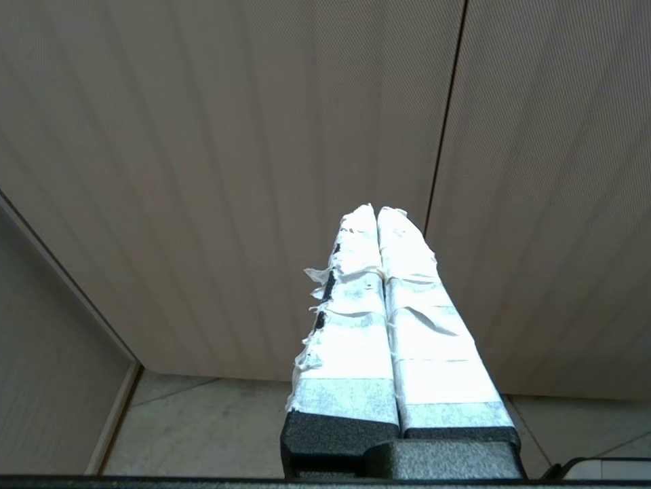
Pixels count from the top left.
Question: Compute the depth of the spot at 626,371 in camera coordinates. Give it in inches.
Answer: 25.0

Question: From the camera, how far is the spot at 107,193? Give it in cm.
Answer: 45.8

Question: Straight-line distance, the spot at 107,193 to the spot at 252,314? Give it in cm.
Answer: 24.9

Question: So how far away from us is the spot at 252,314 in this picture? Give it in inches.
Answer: 24.2

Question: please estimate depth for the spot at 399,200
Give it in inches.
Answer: 16.6

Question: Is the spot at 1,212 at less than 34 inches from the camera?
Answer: Yes.

